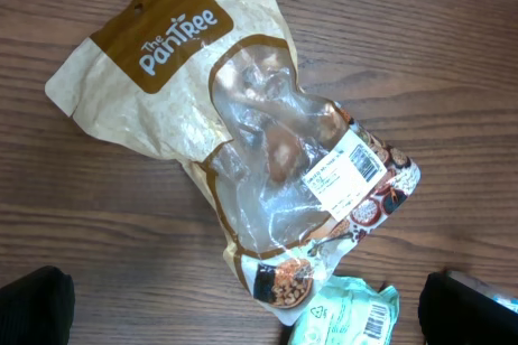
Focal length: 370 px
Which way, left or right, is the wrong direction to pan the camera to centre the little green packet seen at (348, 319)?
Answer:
left
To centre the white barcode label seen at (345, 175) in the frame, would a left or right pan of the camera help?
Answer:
right
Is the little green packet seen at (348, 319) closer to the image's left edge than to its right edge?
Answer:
no
